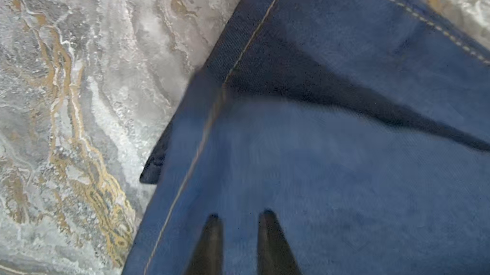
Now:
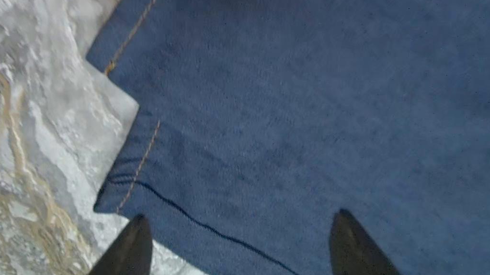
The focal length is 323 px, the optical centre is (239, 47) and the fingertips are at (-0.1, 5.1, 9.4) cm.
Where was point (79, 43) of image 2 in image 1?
[135, 26]
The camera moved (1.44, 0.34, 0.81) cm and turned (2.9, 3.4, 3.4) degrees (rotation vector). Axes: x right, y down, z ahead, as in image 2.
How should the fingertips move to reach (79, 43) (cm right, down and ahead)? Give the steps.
Match in image 1: (135, 26)
Lens distortion: small
Corrected for the turn = (135, 26) rotated by (-2.9, -3.4, -3.4) degrees = (113, 49)
Parallax in x = 113 - 79 = 34 px
Pixels from centre = 113 - 239 = -126 px
Depth = (focal length · move right - pixels from centre · move ahead) / parallax = (323 · 1.44 - (-126) · 0.81) / 34 = (465.12 - (-102.06)) / 34 = 567.18 / 34 = 16.7 cm
Right of the camera = (x - centre x) · depth / focal length = (79 - 239) · 16.7 / 323 = -8.3 cm
Down from the camera = (y - centre y) · depth / focal length = (43 - 47) · 16.7 / 323 = -0.2 cm
Offset = (right, down, depth) - fingertips = (-8.3, -0.2, 16.7) - (-0.1, 5.1, 9.4) = (-8.2, -5.3, 7.3) cm
Between the fingers? no
